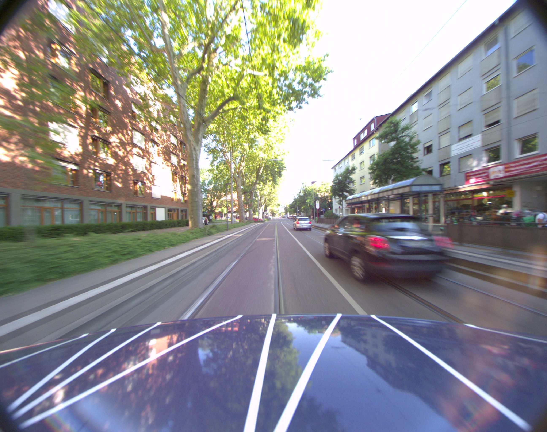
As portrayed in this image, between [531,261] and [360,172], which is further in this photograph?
[360,172]

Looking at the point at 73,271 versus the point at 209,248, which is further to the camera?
the point at 209,248

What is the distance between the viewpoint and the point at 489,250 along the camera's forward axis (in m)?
6.52

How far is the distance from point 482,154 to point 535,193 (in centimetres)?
418

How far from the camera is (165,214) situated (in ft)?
94.5

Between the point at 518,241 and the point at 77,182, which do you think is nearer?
the point at 518,241

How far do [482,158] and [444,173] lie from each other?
4050 mm

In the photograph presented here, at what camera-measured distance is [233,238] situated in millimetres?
12062

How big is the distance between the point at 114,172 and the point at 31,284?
20.6 metres

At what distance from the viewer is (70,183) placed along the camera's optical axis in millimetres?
15806

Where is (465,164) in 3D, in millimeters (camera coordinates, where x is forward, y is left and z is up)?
(16647, -16497, 4617)

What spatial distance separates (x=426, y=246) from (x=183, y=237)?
33.8 feet

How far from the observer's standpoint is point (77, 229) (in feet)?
46.2

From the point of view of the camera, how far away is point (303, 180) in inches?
2620

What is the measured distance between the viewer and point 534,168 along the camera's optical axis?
36.3ft

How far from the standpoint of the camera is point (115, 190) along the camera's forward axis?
19654 millimetres

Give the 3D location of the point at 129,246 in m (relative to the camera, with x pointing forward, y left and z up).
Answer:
(6.33, 4.77, -0.94)

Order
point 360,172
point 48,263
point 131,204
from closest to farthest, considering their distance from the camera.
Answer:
point 48,263
point 131,204
point 360,172

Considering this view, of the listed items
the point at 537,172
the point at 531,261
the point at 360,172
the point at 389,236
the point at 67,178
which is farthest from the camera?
the point at 360,172

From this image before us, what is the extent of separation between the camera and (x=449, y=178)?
18042 millimetres

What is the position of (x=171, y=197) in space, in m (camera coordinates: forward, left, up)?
(30.68, 16.44, 3.35)

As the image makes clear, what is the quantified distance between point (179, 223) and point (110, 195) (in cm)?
1086

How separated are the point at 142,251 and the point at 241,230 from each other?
1216 cm
